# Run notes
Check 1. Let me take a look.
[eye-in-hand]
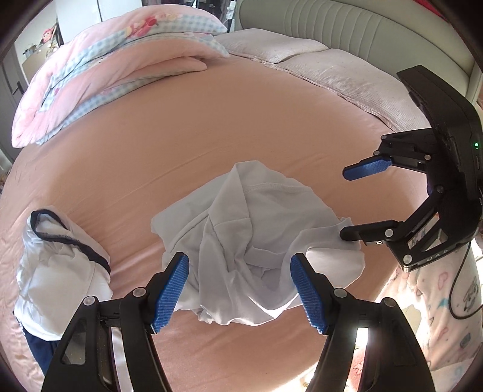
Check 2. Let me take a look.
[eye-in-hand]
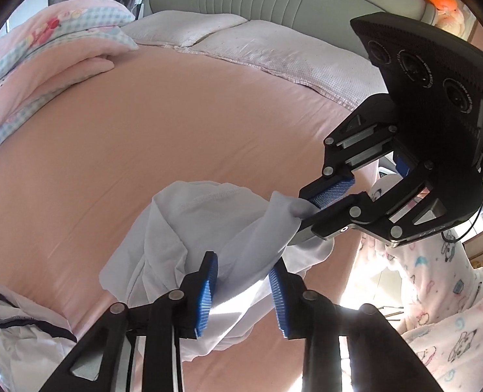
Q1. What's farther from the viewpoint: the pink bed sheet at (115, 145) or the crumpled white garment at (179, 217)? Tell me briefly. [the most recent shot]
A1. It's the pink bed sheet.

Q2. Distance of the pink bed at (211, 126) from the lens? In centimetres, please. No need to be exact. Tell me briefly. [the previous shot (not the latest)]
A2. I'd say 35 cm.

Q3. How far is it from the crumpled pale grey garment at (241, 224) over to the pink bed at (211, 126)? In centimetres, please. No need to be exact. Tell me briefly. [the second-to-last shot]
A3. Roughly 27 cm in a straight line.

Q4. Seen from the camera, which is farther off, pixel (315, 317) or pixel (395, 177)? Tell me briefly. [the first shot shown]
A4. It would be pixel (395, 177).

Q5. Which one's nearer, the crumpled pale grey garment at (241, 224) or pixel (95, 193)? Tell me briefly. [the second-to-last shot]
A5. The nearer one is the crumpled pale grey garment at (241, 224).

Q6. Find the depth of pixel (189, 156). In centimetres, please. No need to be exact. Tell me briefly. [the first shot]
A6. Depth: 31 cm.

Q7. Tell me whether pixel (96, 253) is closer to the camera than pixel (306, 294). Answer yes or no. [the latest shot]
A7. No

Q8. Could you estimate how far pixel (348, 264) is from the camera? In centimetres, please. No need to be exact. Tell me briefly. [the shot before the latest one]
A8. I'd estimate 13 cm.

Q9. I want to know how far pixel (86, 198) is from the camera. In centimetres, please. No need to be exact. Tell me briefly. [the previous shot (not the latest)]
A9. Close to 28 cm.

